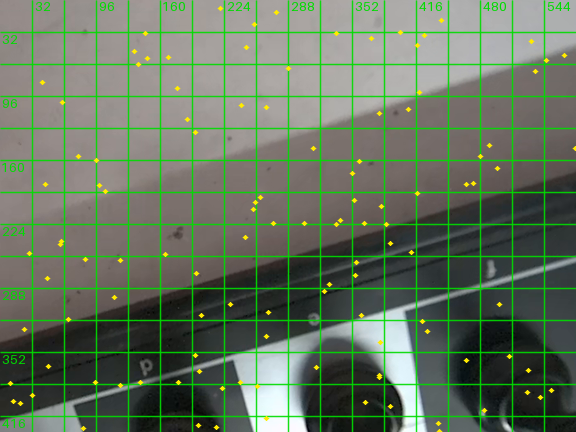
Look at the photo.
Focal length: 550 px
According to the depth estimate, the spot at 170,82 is 0.119 meters from the camera.
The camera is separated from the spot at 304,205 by 0.130 meters.
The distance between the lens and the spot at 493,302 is 0.120 meters.
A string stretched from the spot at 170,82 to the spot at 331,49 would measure 0.035 meters.
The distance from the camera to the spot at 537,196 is 0.117 meters.
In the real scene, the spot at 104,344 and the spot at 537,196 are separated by 0.088 meters, point to point.
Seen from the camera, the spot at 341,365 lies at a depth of 0.117 meters.
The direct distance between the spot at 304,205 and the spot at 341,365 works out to 0.035 meters.
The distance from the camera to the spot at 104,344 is 0.106 meters.
